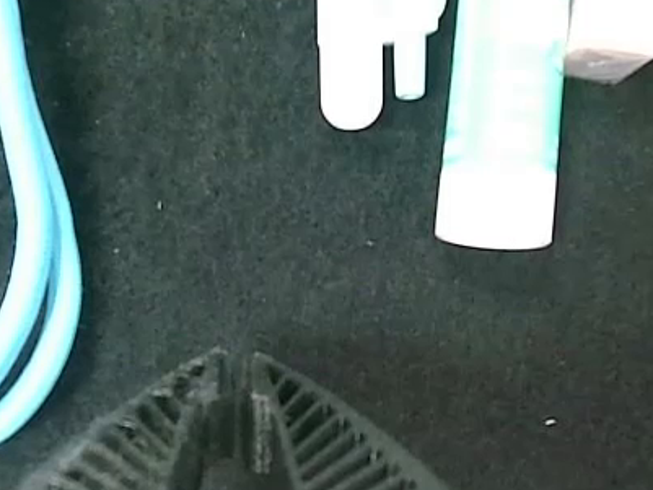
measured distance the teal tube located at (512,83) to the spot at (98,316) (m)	0.09
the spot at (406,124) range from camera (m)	0.15
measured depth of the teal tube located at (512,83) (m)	0.14
